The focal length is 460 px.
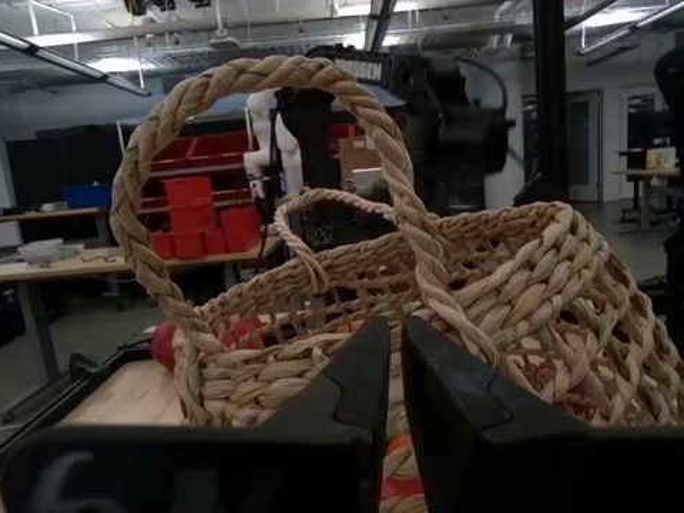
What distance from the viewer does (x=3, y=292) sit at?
140.19 inches

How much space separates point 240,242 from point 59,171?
3123 millimetres

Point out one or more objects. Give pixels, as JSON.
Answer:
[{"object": "basket", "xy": [472, 314]}]

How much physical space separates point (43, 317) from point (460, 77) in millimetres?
2861

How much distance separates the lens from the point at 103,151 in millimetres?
4205

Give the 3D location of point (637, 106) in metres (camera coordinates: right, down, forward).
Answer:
(3.027, -1.539, 4.585)

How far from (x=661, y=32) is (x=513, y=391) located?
5927 millimetres

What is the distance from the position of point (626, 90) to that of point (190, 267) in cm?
467.5

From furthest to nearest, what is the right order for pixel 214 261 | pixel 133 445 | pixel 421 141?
pixel 214 261 > pixel 421 141 > pixel 133 445

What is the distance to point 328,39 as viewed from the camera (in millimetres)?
4465

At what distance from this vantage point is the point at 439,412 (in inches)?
2.97

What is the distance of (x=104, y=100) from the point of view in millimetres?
4603

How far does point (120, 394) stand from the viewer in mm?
652

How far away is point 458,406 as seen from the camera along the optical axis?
6.6cm

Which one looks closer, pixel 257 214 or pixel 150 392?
pixel 150 392

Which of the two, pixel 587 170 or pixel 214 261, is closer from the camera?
pixel 214 261

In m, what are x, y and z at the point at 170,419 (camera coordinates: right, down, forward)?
(-0.206, 0.197, 0.559)

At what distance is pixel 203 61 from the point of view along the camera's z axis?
15.003 ft
